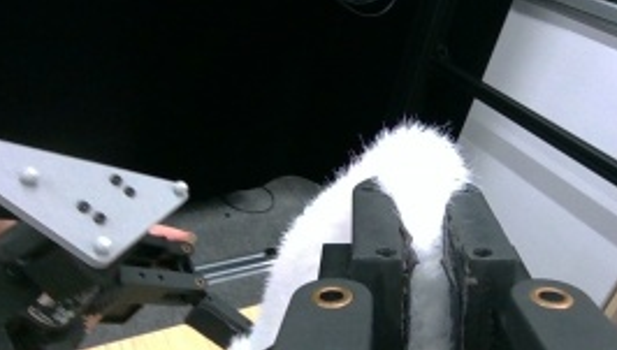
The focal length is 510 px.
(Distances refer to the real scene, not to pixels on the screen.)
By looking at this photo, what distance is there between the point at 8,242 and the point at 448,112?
4.554 ft

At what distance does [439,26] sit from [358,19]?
28.6cm

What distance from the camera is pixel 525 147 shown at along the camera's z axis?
1.482 meters

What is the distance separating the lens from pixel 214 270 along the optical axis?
1563mm

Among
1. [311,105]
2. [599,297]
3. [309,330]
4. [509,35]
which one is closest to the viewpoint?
[309,330]

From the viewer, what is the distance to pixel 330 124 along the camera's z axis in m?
1.747

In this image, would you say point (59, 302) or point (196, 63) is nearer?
point (59, 302)

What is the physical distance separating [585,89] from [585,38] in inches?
5.28

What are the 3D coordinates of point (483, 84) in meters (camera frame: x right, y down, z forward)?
(0.457, -0.236, 1.273)

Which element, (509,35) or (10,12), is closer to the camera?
(10,12)

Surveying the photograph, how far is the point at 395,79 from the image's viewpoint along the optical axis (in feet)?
4.845

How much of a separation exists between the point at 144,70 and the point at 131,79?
0.042 m

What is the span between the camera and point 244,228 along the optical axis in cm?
176.0

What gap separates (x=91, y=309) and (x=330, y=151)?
5.178 feet

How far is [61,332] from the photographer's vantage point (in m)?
0.222

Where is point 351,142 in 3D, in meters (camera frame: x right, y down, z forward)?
(0.153, -0.112, 1.749)

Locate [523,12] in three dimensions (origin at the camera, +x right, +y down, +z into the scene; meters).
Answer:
(0.627, -0.476, 1.415)

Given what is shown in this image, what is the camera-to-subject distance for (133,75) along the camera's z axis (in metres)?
1.366

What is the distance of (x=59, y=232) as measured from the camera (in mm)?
194

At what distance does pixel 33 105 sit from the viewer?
1293mm

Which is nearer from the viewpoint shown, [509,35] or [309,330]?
[309,330]

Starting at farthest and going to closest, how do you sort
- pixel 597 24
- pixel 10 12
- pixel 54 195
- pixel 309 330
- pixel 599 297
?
pixel 599 297
pixel 597 24
pixel 10 12
pixel 54 195
pixel 309 330

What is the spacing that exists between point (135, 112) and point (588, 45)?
122.8 centimetres
